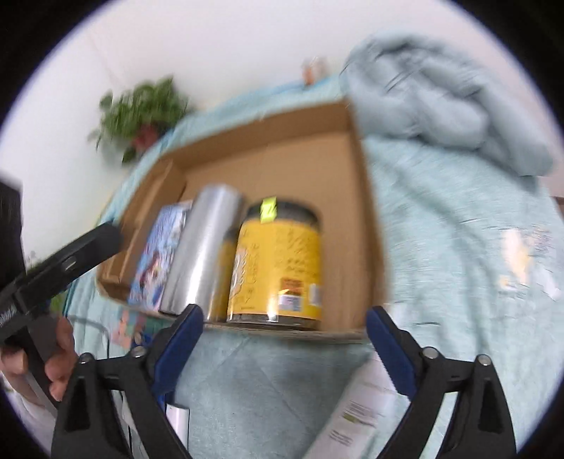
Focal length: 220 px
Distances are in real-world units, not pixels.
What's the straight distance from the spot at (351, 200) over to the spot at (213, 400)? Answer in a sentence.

I get 32.9 centimeters.

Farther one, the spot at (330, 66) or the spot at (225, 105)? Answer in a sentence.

I think the spot at (225, 105).

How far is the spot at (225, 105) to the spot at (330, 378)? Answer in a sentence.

It comes to 106.3 centimeters.

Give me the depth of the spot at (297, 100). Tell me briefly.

61.5 centimeters.

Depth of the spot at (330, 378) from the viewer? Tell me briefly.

19.1 centimeters, roughly.

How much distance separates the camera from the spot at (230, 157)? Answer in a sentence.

Its depth is about 47.1 centimeters.

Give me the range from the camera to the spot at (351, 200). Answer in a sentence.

The camera is 29.9 centimeters from the spot at (351, 200).

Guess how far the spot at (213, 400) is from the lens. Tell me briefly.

Depth: 21.1 centimeters.

